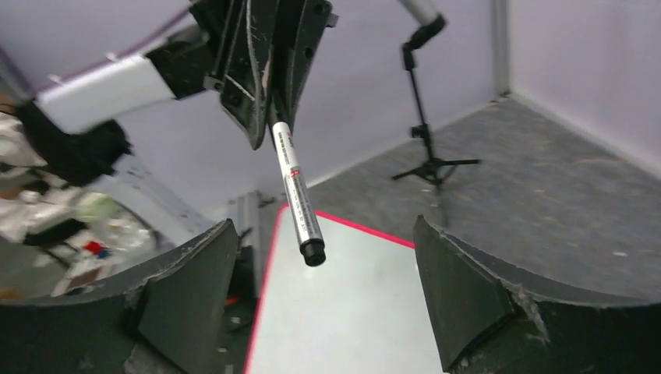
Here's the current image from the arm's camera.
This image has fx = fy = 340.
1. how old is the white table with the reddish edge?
i can't tell its age from the photo.
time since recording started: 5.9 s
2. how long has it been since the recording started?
it's been 5.9 s since the recording started.
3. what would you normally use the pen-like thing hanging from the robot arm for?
it's normally used for writing or drawing.
4. Sideways, where's the spot at [351, 312] compared to the fingertips in mm? Roughly is fine.
The TCP must translate sideways to align with the spot at [351, 312], by 27 millimeters to the right.
5. What is the distance between the camera and the spot at [351, 312] in mm? Roughly is fine.
The spot at [351, 312] appears at a camera distance of 387 millimeters.
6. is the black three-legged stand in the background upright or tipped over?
it's standing upright.
7. Say whether the marker at [296, 191] is less than 10 millimeters from the pincer tips. True or false?
False.
